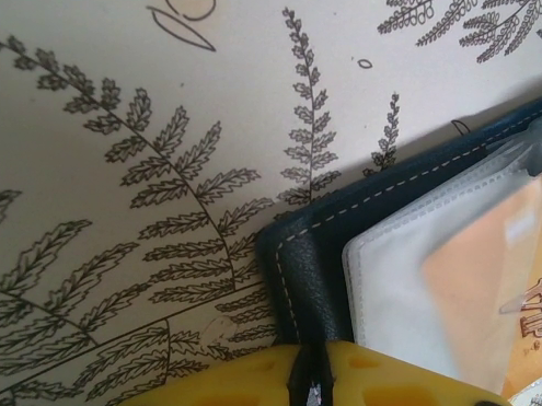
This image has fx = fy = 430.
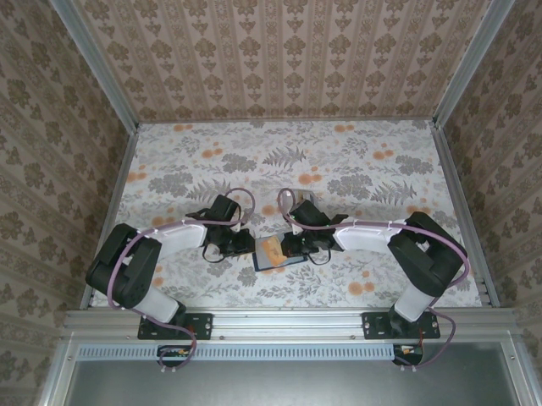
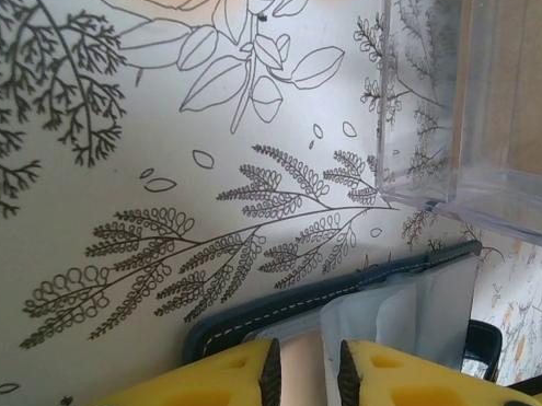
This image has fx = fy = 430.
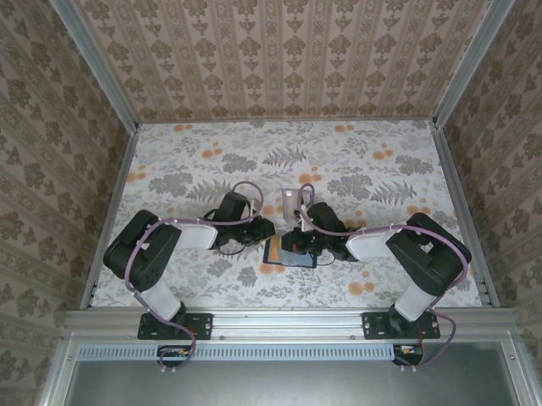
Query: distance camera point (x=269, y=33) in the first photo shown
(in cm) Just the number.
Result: 6.8
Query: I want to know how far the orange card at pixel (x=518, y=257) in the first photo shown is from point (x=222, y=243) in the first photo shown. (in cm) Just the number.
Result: 7.3
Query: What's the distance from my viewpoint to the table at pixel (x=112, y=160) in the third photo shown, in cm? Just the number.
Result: 7.3
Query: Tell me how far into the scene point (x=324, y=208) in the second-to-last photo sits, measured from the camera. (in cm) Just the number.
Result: 11.5
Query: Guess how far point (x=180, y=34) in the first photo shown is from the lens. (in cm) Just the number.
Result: 6.2
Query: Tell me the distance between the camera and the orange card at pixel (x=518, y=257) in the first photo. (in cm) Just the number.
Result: 9.9
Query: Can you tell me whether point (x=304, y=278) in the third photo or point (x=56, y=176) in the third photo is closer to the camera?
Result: point (x=56, y=176) in the third photo
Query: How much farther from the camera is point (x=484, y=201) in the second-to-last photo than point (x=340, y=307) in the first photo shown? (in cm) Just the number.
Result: 2.1
